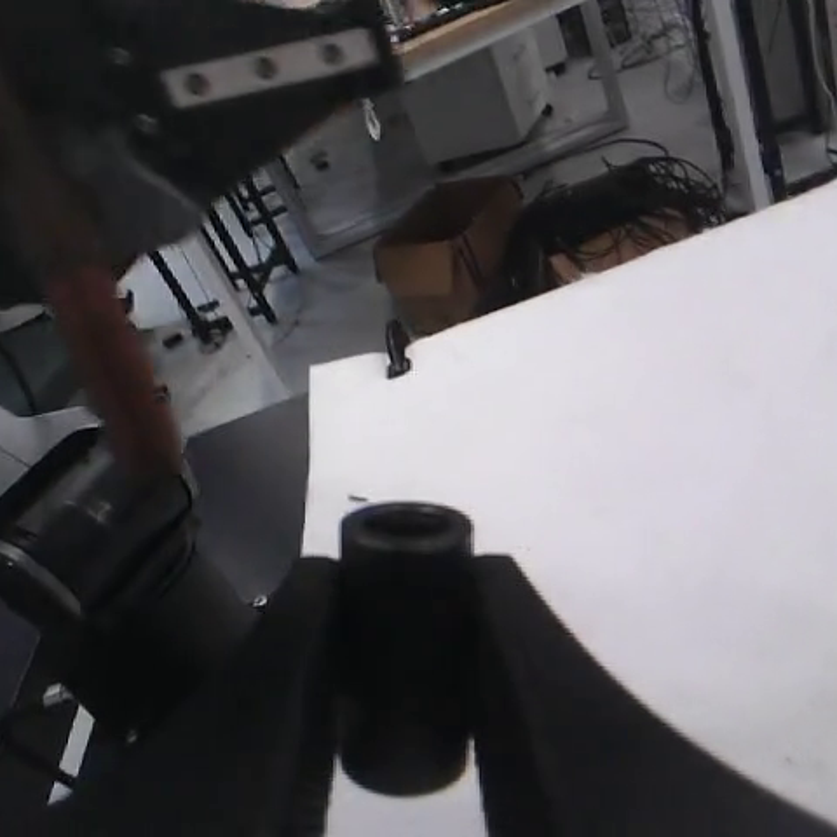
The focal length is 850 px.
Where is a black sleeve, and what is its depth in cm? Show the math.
Location: (405, 700)
Endpoints: (406, 502), (410, 795)
Apparent size = sqrt((410 - 406)^2 + (795 - 502)^2) = 293 px
Actual size: about 3.6 cm
Distance from the camera = focal length * actual size / apparent size = 850 * 3.6 / 293 = 10.4 cm
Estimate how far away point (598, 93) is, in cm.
321.0
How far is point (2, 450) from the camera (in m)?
0.421
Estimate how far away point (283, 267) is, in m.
3.119
